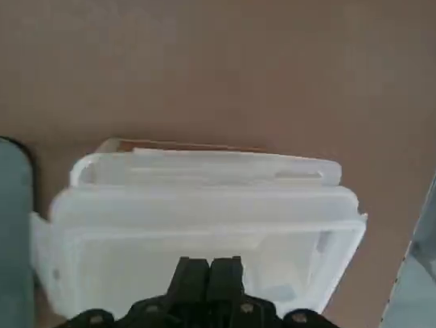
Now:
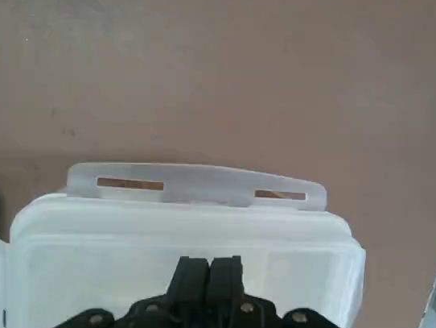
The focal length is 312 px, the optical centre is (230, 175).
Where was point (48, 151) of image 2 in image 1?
[76, 120]
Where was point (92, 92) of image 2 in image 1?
[111, 66]
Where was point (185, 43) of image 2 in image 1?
[192, 19]
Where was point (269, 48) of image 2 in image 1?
[268, 22]
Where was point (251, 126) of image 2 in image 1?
[252, 94]
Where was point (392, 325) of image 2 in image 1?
[375, 268]
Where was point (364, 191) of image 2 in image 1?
[353, 151]
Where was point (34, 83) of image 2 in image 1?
[61, 59]
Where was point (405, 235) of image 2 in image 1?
[389, 190]
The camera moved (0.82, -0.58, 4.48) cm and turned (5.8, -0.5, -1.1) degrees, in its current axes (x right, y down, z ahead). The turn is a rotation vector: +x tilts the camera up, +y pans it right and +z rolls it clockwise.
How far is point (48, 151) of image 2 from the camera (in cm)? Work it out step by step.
Same point in image 1: (76, 120)
Lens distortion: small
Without the rotation = (76, 120) rotated by (-5.8, 0.5, 1.1) degrees = (82, 149)
Disparity in x = 82 - 48 = 34 px
Pixels from centre = 82 - 230 = -148 px
Depth = (focal length * move right - pixels from centre * move ahead) / disparity = (312 * 0.82 - (-148) * 4.48) / 34 = (255.84 - (-663.04)) / 34 = 918.88 / 34 = 27.0 cm
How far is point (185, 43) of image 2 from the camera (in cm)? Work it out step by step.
Same point in image 1: (192, 19)
Lens distortion: small
Without the rotation = (192, 19) rotated by (-5.8, 0.5, 1.1) degrees = (199, 56)
Disparity in x = 199 - 185 = 14 px
Pixels from centre = 199 - 230 = -31 px
Depth = (focal length * move right - pixels from centre * move ahead) / disparity = (312 * 0.82 - (-31) * 4.48) / 14 = (255.84 - (-138.88)) / 14 = 394.72 / 14 = 28.2 cm
